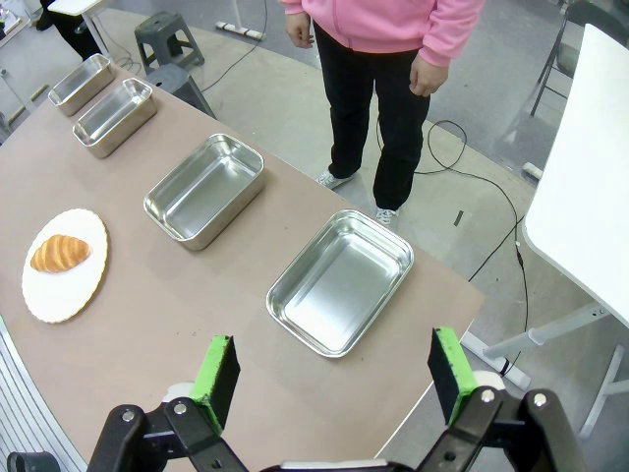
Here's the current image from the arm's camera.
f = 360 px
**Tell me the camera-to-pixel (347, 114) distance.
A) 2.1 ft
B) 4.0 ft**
B

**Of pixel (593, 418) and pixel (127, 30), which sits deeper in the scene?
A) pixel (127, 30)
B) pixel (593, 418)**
A

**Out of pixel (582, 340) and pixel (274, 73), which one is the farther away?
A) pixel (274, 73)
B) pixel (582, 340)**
A

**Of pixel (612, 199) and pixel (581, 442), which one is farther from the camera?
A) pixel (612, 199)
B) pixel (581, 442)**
B

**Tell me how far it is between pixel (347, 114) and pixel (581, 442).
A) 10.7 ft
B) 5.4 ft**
B

